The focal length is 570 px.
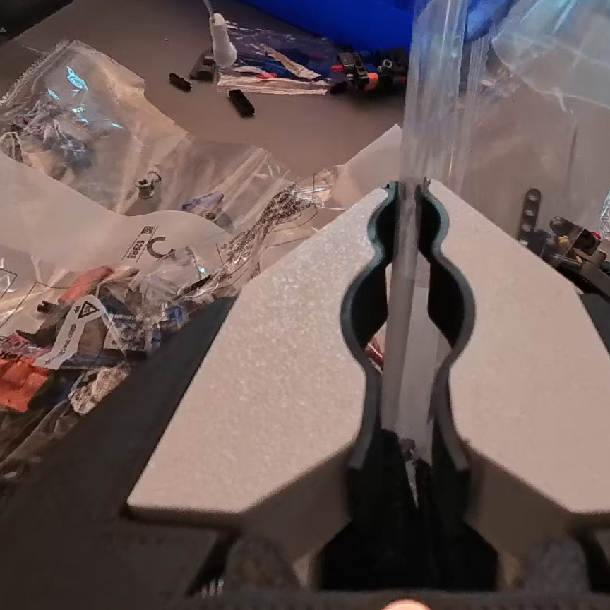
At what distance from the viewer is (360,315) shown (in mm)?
101

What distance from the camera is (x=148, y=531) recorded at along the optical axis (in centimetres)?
6.9

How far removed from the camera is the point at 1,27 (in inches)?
15.63

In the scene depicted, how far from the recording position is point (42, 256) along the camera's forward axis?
0.895 ft

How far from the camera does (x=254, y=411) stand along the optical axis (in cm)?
7.9

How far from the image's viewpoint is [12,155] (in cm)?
28.3

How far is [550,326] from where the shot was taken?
0.083 meters

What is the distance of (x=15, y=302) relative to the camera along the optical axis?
0.261 metres
